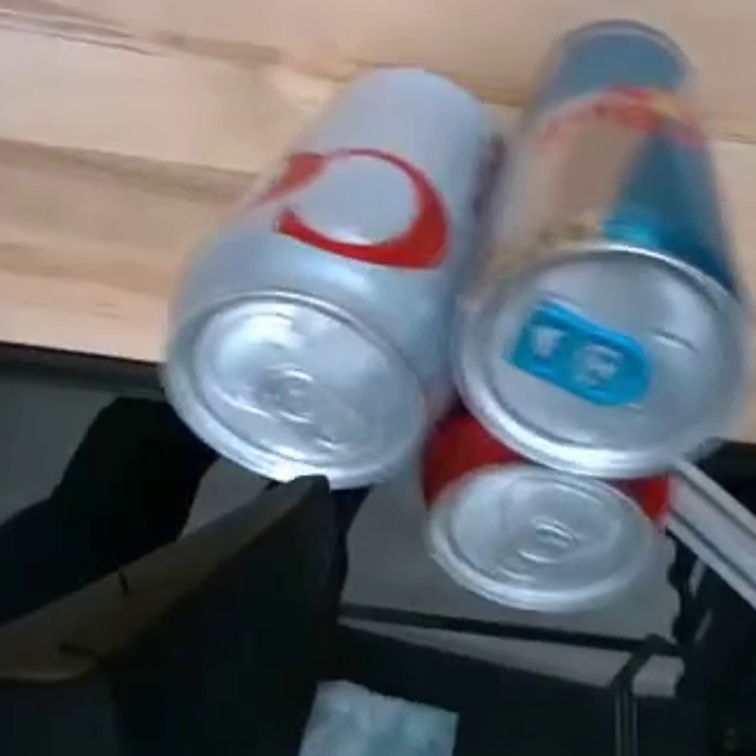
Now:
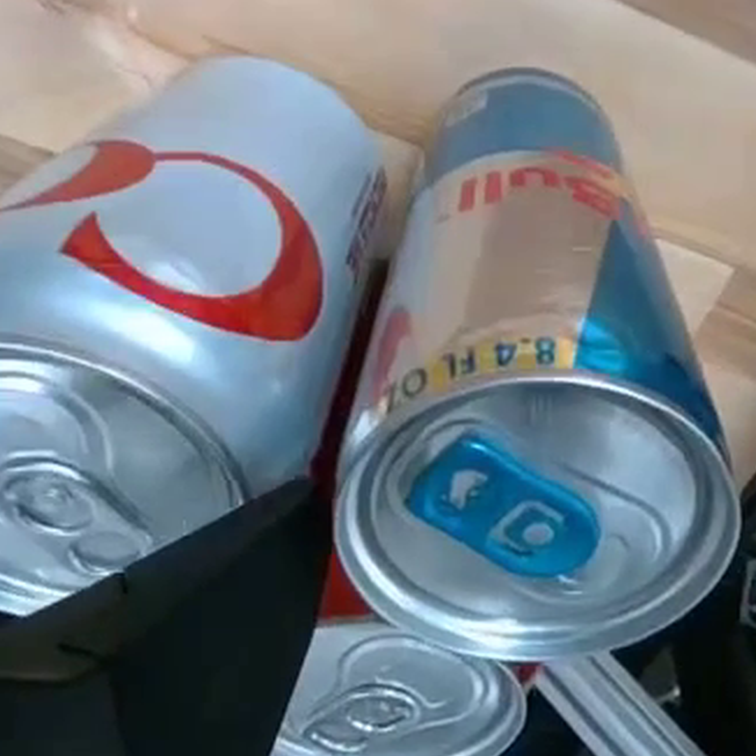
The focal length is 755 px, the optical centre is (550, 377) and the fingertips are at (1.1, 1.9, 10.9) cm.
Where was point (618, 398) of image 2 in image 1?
[640, 259]
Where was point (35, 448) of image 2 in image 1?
[281, 362]
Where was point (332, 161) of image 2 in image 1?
[448, 133]
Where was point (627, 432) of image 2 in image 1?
[657, 286]
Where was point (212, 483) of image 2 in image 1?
[395, 375]
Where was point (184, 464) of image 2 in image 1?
[375, 364]
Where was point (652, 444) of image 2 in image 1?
[677, 292]
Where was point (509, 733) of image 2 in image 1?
[648, 561]
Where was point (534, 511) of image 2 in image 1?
[599, 353]
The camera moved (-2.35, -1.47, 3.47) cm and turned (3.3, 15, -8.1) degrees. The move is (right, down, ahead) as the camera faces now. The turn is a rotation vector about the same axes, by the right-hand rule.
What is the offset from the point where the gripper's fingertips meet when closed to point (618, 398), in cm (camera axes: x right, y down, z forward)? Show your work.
In image 1: (640, 259)
Lens distortion: small
Without the rotation = (640, 259) rotated by (-3.3, -15, 8.1) degrees = (454, 303)
Shift in x = 454 − 618 = -164 px
Pixels from centre = 454 − 550 = -96 px
Depth = (focal length × move right − pixels from centre × move ahead) / shift = (755 × (-2.35) − (-96) × 3.47) / (-164) = (-1774.25 − (-333.12)) / (-164) = -1441.13 / (-164) = 8.8 cm
Right of the camera = (x − centre x) × depth / focal length = (618 − 550) × 8.8 / 755 = 0.8 cm
Down from the camera = (y − centre y) × depth / focal length = (398 − 377) × 8.8 / 755 = 0.2 cm
Offset = (right, down, depth) − fingertips = (0.8, 0.2, 8.8) − (1.1, 1.9, 10.9) = (-0.3, -1.7, -2.1) cm
Between the fingers? no
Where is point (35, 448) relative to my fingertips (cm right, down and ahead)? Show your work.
In image 1: (281, 362)
Lens distortion: small
Without the rotation = (281, 362) rotated by (-3.3, -15, 8.1) degrees = (33, 348)
Shift in y = 348 − 448 = -100 px
Pixels from centre = 348 − 377 = -29 px
Depth = (focal length × move down − pixels from centre × move ahead) / shift = (755 × (-1.47) − (-29) × 3.47) / (-100) = (-1109.85 − (-100.63)) / (-100) = -1009.22 / (-100) = 10.1 cm
Right of the camera = (x − centre x) × depth / focal length = (35 − 550) × 10.1 / 755 = -6.9 cm
Down from the camera = (y − centre y) × depth / focal length = (448 − 377) × 10.1 / 755 = 0.9 cm
Offset = (right, down, depth) − fingertips = (-6.9, 0.9, 10.1) − (1.1, 1.9, 10.9) = (-8.0, -1.0, -0.8) cm
Between the fingers? no
